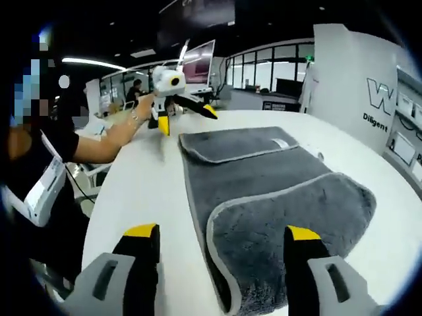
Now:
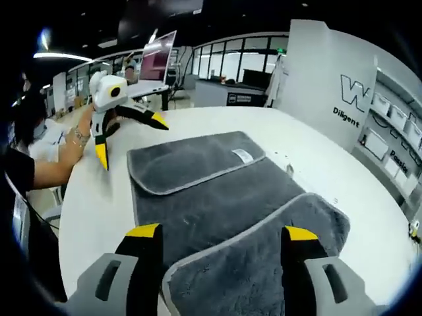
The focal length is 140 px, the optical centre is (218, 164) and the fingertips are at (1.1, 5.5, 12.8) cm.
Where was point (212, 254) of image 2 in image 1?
[255, 201]
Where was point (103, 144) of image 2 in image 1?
[166, 117]
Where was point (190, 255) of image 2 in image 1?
[237, 199]
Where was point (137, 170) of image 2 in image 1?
[190, 145]
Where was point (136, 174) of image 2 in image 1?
[189, 147]
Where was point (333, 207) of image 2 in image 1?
[360, 185]
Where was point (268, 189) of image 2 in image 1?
[302, 167]
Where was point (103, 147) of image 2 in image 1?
[166, 119]
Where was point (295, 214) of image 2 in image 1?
[325, 185]
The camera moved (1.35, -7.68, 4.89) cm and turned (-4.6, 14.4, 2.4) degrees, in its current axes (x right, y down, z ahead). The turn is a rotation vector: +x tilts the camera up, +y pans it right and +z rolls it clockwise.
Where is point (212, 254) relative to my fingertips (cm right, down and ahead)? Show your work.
In image 1: (255, 201)
Lens distortion: too large to triangulate
Depth by eye ≈ 15.6 cm
Right of the camera ≈ -0.8 cm
Down from the camera ≈ 12.0 cm
Offset = (right, down, depth) - fingertips = (-0.8, 12.0, 15.6) - (1.1, 5.5, 12.8) = (-1.9, 6.5, 2.8) cm
Between the fingers? no
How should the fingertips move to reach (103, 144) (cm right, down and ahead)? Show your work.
In image 1: (166, 117)
Lens distortion: noticeable, but triangulation still works here
With the camera's turn undone = (166, 117) rotated by (4.6, -14.4, -2.4) degrees = (115, 100)
Disparity in y = 100 - 144 = -44 px
Pixels from centre = 100 - 164 = -64 px
Depth = (focal length · move down - pixels from centre · move ahead) / disparity = (140 · (-7.68) - (-64) · 4.89) / (-44) = (-1075.2 - (-312.96)) / (-44) = -762.24 / (-44) = 17.3 cm
Right of the camera ≈ -19.2 cm
Down from the camera ≈ -3.3 cm
Offset = (right, down, depth) - fingertips = (-19.2, -3.3, 17.3) - (1.1, 5.5, 12.8) = (-20.3, -8.8, 4.5) cm
Between the fingers? no
